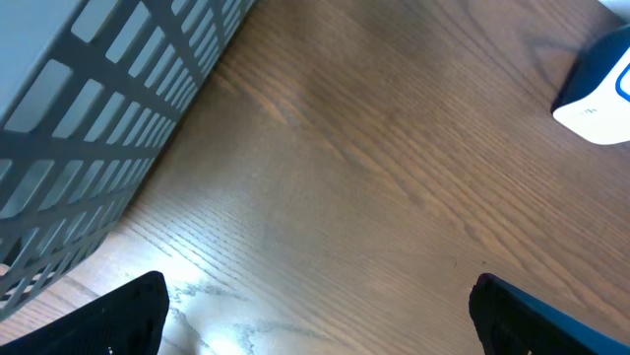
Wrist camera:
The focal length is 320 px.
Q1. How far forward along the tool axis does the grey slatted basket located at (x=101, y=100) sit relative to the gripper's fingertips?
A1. about 0.072 m

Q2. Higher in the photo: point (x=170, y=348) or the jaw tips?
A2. the jaw tips

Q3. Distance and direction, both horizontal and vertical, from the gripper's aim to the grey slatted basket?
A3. 0.096 m to the left / 0.041 m up

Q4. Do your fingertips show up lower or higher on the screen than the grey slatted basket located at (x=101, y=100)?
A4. lower

